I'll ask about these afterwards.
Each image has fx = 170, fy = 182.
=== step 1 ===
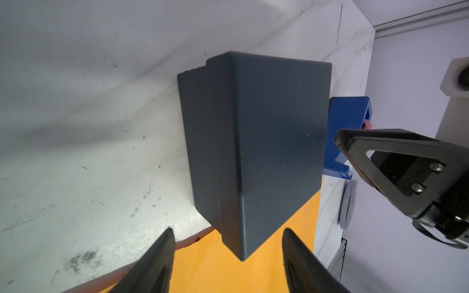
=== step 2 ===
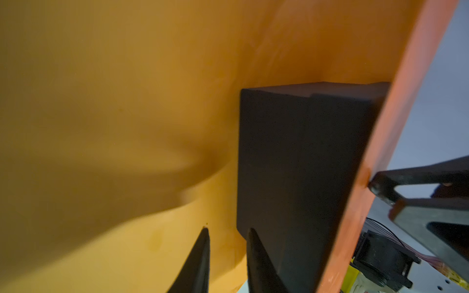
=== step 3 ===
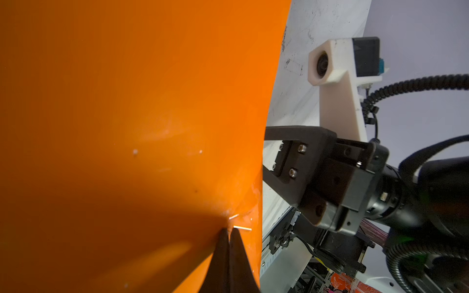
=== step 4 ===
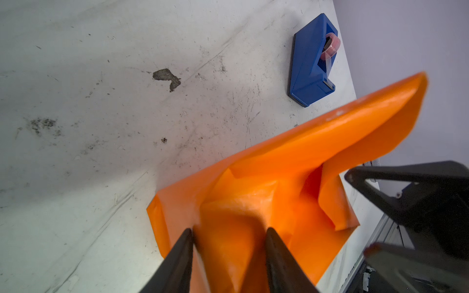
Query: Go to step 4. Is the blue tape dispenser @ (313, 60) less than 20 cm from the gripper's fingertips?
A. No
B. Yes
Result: A
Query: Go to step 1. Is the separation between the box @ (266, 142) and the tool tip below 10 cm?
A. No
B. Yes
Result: B
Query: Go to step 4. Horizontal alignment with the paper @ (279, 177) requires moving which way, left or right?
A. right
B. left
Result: A
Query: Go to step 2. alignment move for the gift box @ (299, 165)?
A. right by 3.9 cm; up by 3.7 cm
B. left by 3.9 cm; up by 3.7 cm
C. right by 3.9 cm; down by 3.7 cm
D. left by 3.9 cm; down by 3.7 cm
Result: A
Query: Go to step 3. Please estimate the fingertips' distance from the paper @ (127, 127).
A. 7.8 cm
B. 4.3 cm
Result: A
